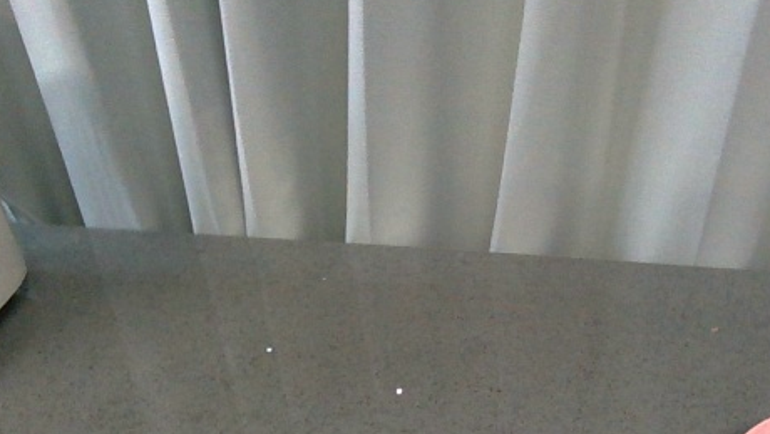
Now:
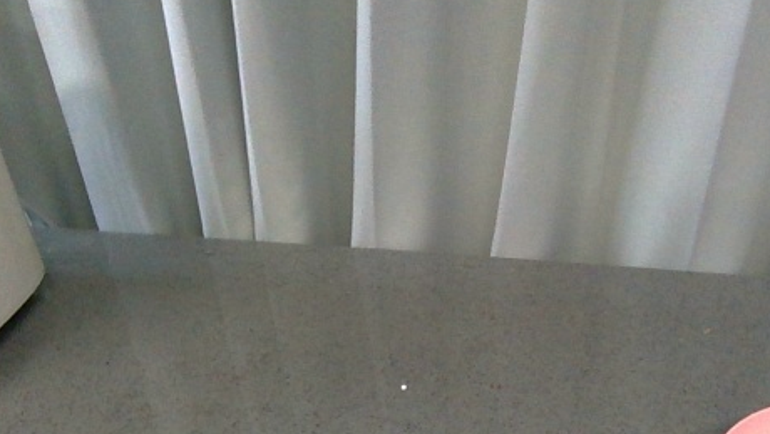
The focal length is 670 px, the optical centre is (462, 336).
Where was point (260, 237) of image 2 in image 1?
[251, 232]
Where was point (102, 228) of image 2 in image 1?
[89, 225]
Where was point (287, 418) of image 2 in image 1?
[277, 425]
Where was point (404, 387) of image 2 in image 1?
[399, 392]
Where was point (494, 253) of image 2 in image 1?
[493, 249]
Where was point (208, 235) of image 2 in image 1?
[198, 231]
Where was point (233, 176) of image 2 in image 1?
[222, 170]
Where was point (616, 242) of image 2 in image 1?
[620, 236]
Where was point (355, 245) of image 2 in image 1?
[350, 241]
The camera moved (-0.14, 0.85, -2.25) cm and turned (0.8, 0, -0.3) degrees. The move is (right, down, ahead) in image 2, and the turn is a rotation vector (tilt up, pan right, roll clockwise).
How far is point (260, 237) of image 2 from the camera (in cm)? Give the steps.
In image 1: (251, 232)
Lens distortion: small
Corrected for the turn = (251, 232) rotated by (-0.8, 0, 0.3) degrees = (252, 240)
Parallax in x = 252 - 260 = -8 px, too small to triangulate
Depth ~ 74.8 cm
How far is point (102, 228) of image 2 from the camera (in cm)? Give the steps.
In image 1: (89, 225)
Lens distortion: small
Corrected for the turn = (89, 225) rotated by (-0.8, 0, 0.3) degrees = (90, 233)
Parallax in x = 90 - 102 = -12 px
Pixels from centre = 90 - 462 = -372 px
Depth = (focal length * move right - pixels from centre * move ahead) / parallax = (670 * (-0.14) - (-372) * (-2.25)) / (-12) = (-93.8 - 837) / (-12) = -930.8 / (-12) = 77.6 cm
